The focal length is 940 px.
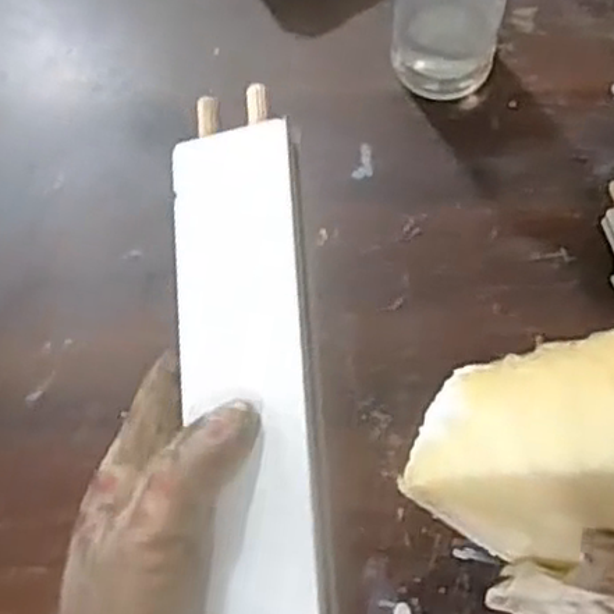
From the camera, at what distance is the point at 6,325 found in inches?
21.51

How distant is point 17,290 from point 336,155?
8.08 inches

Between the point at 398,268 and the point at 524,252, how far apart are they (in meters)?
0.07

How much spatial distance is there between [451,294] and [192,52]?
0.23 m

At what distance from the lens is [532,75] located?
59.9 cm

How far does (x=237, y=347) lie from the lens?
1.050 feet

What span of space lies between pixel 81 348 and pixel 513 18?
1.126 ft

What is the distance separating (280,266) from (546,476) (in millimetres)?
128

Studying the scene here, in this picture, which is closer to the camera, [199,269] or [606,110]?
[199,269]

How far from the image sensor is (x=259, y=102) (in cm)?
34.4

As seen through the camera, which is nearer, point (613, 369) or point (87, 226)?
point (613, 369)

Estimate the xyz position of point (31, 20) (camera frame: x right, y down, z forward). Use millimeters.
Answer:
(-179, -187, 633)

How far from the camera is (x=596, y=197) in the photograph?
559 mm

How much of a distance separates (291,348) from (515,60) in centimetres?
36.4

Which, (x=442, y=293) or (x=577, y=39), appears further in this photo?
(x=577, y=39)

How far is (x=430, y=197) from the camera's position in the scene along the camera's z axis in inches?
22.39

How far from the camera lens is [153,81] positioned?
0.61m

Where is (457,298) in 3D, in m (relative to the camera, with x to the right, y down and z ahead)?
(0.087, -0.005, 0.542)

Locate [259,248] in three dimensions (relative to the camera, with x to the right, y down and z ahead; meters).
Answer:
(-0.016, -0.020, 0.324)

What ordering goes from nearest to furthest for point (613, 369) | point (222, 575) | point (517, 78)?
1. point (613, 369)
2. point (222, 575)
3. point (517, 78)

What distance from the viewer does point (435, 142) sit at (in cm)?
58.4

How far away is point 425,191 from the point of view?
571 mm

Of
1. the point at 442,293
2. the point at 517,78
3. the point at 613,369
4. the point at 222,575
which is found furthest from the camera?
the point at 517,78
